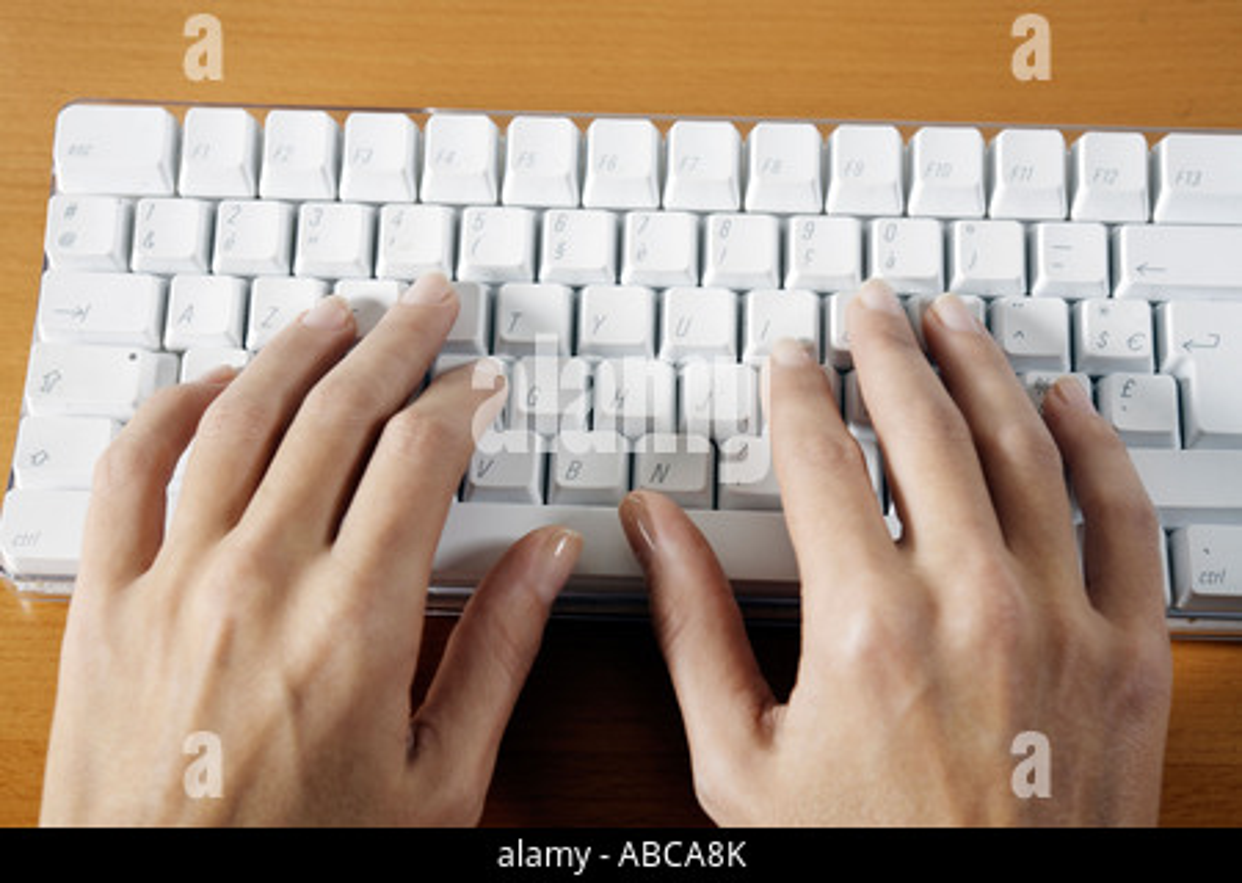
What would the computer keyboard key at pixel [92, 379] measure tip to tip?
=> About 0.033 m.
